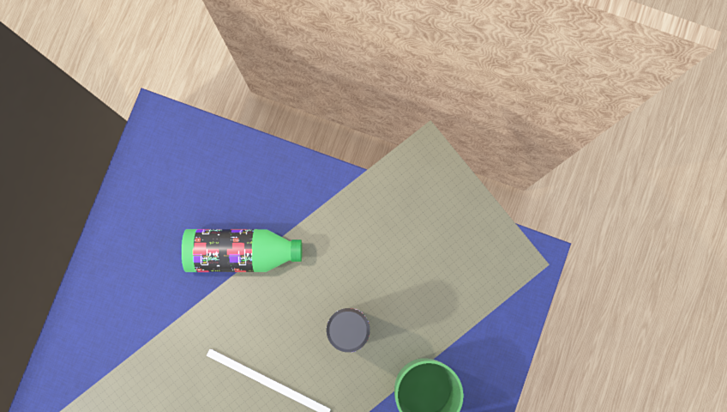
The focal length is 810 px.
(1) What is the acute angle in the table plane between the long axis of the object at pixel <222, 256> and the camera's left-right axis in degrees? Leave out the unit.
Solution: 0
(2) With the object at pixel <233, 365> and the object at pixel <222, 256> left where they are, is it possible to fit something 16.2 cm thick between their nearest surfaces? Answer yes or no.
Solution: No
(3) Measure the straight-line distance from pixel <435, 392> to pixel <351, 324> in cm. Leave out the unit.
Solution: 19.7
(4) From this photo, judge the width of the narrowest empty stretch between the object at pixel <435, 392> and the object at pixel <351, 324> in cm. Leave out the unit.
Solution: 5.9
